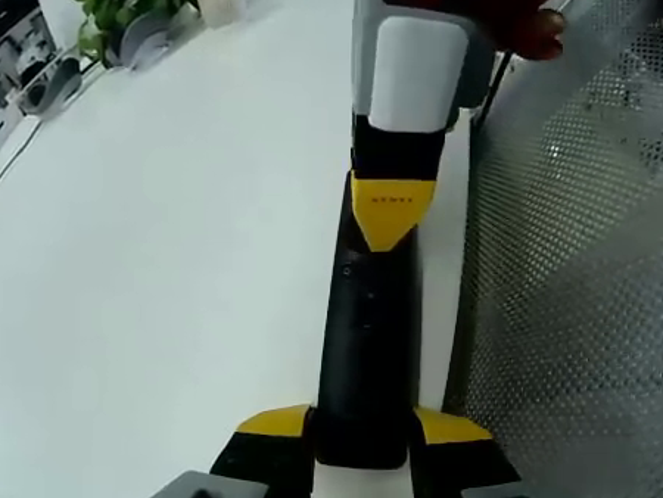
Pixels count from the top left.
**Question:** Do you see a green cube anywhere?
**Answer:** No

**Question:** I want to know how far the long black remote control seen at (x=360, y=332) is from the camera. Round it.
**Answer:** 12 cm

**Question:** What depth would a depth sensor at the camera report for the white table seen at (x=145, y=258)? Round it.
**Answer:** 18 cm

